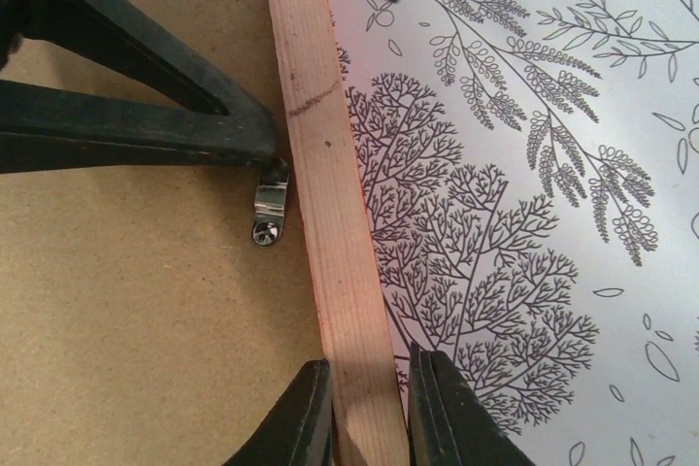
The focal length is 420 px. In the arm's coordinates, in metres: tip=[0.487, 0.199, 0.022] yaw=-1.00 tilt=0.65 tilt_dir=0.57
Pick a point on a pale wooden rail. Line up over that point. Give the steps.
Pale wooden rail: pixel (328, 194)
Where the gripper would land: (366, 384)
Error right in the picture ≈ -0.008 m
Error up in the picture ≈ 0.043 m
Picture right, in the arm's axes = (cos(yaw), sin(yaw)) = (cos(-1.00), sin(-1.00)) = (0.540, -0.841)
Picture up, in the arm's axes = (-sin(yaw), cos(yaw)) = (0.841, 0.540)
Move = error right * picture right + error up * picture up = -0.008 * (0.540, -0.841) + 0.043 * (0.841, 0.540) = (0.032, 0.030) m
Goal = tip + move = (0.487, 0.199) + (0.032, 0.030) = (0.519, 0.229) m
Length of the move = sqrt(0.032^2 + 0.030^2) = 0.044 m
Lined up already (within 0.02 m)? 0.044 >= 0.02, so no
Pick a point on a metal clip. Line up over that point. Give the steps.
Metal clip: pixel (270, 209)
Where the gripper would land: (366, 384)
Error right in the picture ≈ -0.024 m
Error up in the picture ≈ 0.043 m
Picture right, in the arm's axes = (cos(yaw), sin(yaw)) = (cos(-1.00), sin(-1.00)) = (0.540, -0.841)
Picture up, in the arm's axes = (-sin(yaw), cos(yaw)) = (0.841, 0.540)
Move = error right * picture right + error up * picture up = -0.024 * (0.540, -0.841) + 0.043 * (0.841, 0.540) = (0.023, 0.043) m
Goal = tip + move = (0.487, 0.199) + (0.023, 0.043) = (0.510, 0.242) m
Length of the move = sqrt(0.023^2 + 0.043^2) = 0.049 m
Lined up already (within 0.02 m)? 0.049 >= 0.02, so no
